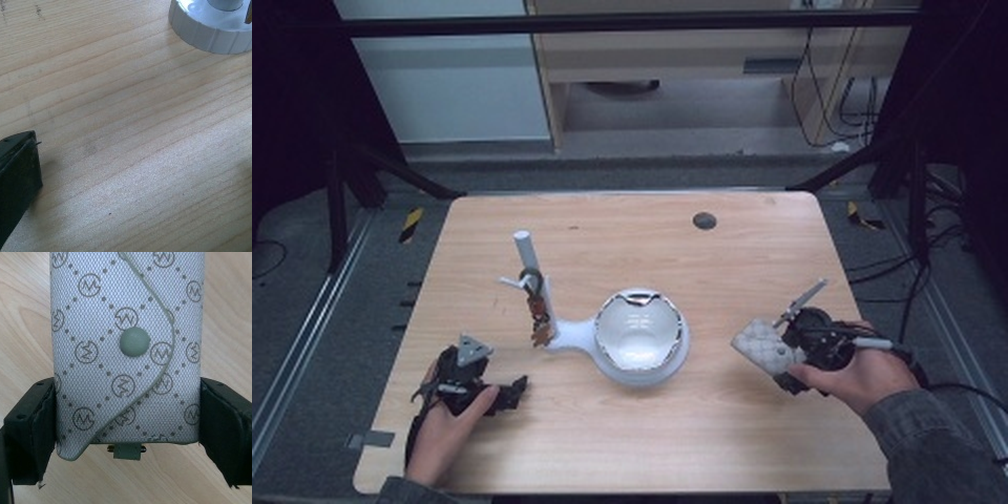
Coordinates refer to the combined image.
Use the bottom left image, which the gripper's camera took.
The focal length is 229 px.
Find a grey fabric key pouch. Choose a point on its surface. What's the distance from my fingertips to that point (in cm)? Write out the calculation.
Where the fingertips would meet: pixel (125, 390), depth: about 11.2 cm
Grey fabric key pouch: pixel (127, 346), depth: about 7.9 cm
Forward = object depth - fingertip depth = 7.9 - 11.2 = -3.3 cm
Right of the fingertips: about -0.2 cm
Down from the fingertips: about -1.7 cm
Total distance = sqrt(forward^2 + right^2 + down^2) = sqrt((-3.3)^2 + (-0.2)^2 + (-1.7)^2) = 3.7 cm
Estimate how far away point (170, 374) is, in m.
0.083
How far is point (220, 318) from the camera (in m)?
0.193
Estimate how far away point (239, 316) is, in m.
0.195
